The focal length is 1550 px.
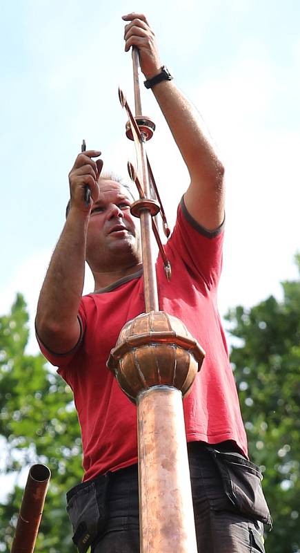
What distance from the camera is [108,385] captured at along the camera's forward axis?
566 cm

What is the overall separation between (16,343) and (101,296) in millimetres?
29243

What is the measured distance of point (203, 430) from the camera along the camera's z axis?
510 cm

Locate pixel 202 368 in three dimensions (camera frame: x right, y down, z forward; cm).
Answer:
(18, 32, 541)

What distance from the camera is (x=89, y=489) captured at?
5.27 metres

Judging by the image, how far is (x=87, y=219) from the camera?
5514 mm

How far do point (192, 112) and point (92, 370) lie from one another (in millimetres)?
1030

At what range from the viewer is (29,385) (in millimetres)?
34927

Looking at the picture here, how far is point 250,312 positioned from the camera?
116ft

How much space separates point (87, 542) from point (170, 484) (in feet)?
6.68

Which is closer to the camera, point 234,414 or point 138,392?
point 138,392

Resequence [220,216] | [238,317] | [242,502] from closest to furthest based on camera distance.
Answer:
[242,502], [220,216], [238,317]

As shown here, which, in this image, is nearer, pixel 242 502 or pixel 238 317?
pixel 242 502

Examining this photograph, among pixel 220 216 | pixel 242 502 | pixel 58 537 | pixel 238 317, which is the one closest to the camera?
pixel 242 502

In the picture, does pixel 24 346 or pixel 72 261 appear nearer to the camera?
pixel 72 261

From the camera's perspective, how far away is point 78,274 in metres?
5.56

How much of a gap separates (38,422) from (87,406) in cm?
2887

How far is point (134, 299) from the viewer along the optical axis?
6.01 m

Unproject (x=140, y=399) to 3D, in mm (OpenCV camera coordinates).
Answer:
(-22, 280, 3542)

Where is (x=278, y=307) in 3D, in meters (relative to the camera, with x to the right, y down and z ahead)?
(2.88, 0.68, 34.68)

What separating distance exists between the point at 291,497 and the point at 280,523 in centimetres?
65

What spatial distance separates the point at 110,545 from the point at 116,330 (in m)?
1.11

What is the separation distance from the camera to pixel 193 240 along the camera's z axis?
19.5 feet
